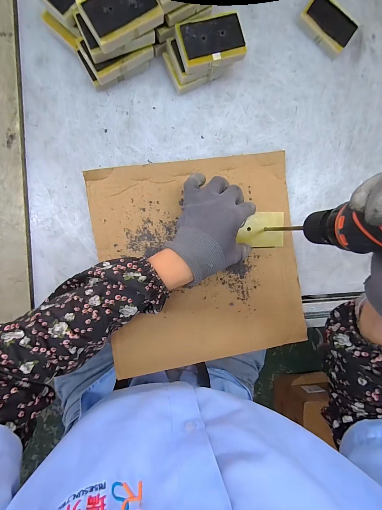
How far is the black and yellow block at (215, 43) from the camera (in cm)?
30.3
